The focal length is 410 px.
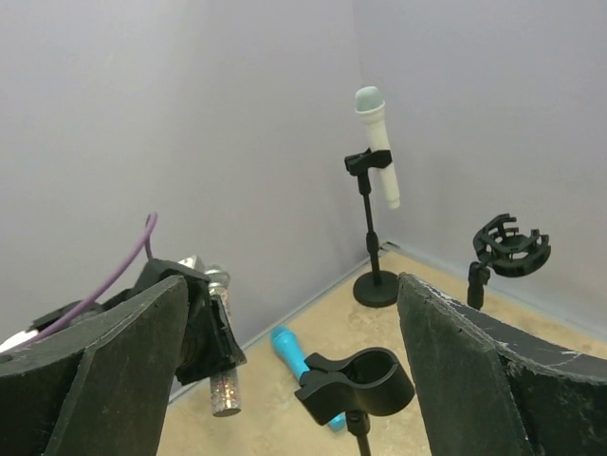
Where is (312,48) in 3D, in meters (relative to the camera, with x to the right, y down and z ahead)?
(0.017, -0.343, 0.794)

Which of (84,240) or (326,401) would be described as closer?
(326,401)

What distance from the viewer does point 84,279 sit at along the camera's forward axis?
0.652 meters

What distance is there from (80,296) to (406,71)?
0.706 metres

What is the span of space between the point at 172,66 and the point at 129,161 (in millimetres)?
164

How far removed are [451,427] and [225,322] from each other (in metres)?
0.471

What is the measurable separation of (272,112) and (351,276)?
16.62 inches

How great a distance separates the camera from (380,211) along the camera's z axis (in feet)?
3.387

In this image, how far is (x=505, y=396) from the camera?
0.076m

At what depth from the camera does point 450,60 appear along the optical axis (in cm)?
70.9

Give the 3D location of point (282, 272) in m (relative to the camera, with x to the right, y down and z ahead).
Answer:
(-0.048, 0.098, 0.908)

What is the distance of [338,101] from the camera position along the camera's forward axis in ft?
2.849

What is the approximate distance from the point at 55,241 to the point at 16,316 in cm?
12.7

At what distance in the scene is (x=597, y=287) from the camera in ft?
2.245

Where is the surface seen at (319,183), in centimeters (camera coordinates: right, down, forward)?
(3.3, -9.6, 90.2)

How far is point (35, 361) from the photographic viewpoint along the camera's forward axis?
68 mm

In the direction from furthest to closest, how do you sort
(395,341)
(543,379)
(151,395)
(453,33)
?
(395,341) → (453,33) → (151,395) → (543,379)

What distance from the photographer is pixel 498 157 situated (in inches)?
28.37

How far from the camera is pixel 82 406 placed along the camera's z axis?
0.074m

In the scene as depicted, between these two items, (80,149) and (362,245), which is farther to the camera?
(362,245)

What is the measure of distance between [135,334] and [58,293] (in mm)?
641

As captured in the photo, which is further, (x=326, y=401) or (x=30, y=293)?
(x=30, y=293)

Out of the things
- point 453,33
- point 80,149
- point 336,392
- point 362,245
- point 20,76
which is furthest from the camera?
point 362,245
